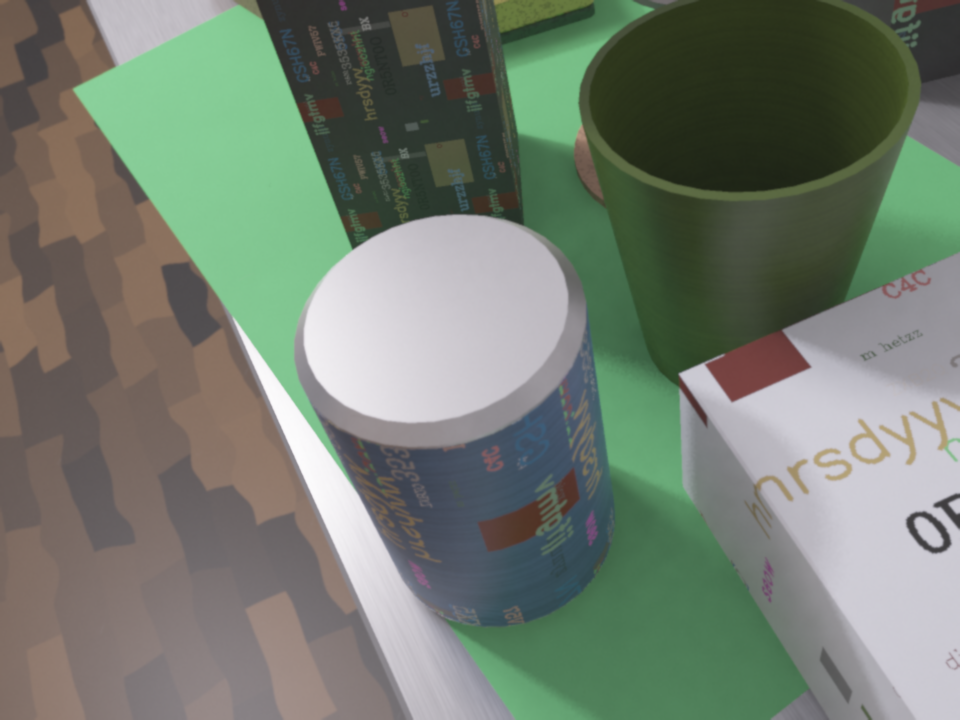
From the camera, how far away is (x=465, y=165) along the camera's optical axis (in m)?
0.38

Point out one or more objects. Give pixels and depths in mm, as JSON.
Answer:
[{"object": "can", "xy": [466, 413], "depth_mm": 232}]

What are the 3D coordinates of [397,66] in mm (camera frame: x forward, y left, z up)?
(348, 28, 99)

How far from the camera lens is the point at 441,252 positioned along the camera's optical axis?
0.869 ft

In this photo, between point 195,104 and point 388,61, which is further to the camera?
point 195,104

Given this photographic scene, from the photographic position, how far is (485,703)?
0.997 ft

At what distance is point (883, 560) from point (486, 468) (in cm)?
9.6

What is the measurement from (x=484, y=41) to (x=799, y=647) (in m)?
0.21

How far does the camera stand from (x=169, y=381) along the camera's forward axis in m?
1.54

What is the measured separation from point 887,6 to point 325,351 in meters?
0.29

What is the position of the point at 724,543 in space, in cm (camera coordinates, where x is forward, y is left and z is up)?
(31.4, -7.5, -5.6)

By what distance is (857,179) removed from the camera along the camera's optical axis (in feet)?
0.86

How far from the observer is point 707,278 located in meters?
0.29

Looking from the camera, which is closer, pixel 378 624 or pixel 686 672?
pixel 686 672

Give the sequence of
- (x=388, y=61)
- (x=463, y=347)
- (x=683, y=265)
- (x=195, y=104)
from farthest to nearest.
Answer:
1. (x=195, y=104)
2. (x=388, y=61)
3. (x=683, y=265)
4. (x=463, y=347)

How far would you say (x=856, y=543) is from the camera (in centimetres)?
24.7

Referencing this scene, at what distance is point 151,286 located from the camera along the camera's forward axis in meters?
1.67

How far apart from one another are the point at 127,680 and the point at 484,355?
3.819 ft
